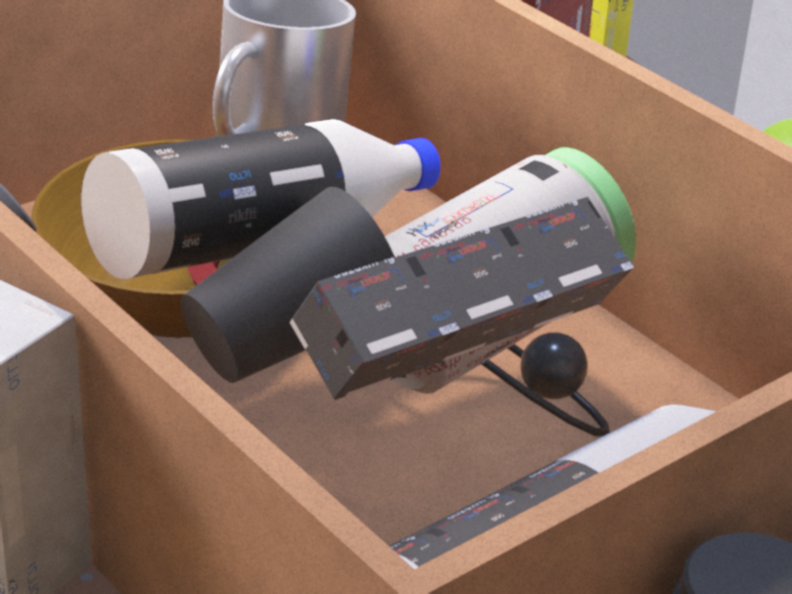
The point at (568, 113) is how far from the camera, in m? Number only.
1.120
What depth does the camera see the box at (457, 296) at, in m? Number only.
0.881
is the bottle at (235, 190) further away than 2 meters from cam
Return a boolean.
False
Need depth of the point at (762, 360) from the camera. Measure in m. Number only.
1.055
Which one is more in the foreground, the mug at (282, 63) or the cup at (278, 283)?
cup
Please report the distance between the lens and the point at (717, 393). Measure in m. Number only.
1.086
Estimate the distance between the camera and the point at (352, 103). Measure in m. Number only.
1.307
In this picture, how far from the camera is the point at (284, 417), in m? Number only.
1.048
